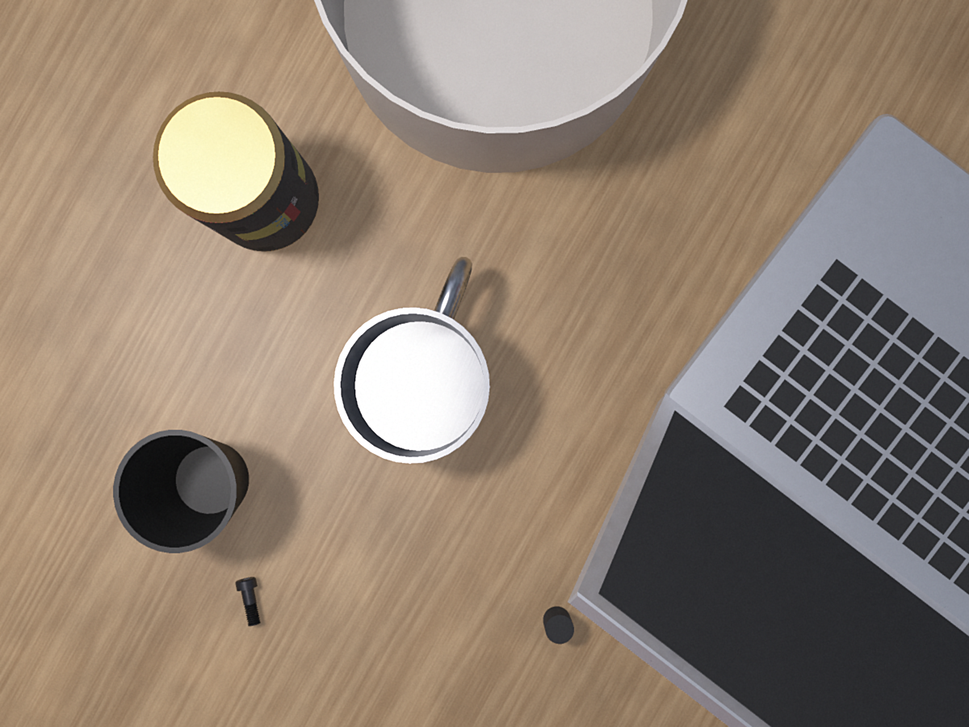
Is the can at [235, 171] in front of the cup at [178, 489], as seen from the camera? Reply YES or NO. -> YES
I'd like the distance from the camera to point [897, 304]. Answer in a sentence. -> It's roughly 651 millimeters from the lens.
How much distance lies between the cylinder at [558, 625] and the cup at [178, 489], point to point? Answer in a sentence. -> I get 240 millimeters.
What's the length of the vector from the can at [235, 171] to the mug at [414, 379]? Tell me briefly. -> About 176 millimeters.
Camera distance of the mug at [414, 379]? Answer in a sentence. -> It's 658 millimeters away.
